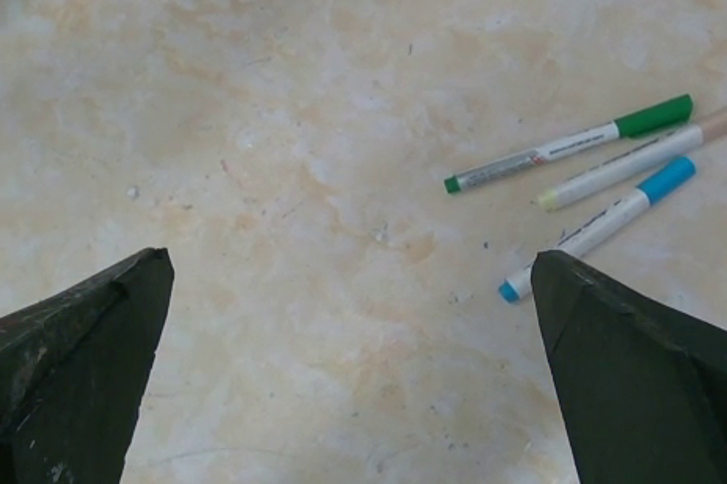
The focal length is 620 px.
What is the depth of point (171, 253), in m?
0.393
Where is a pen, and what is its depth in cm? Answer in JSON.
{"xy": [674, 110], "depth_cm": 33.2}
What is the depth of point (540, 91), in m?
0.364
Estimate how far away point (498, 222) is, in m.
0.350
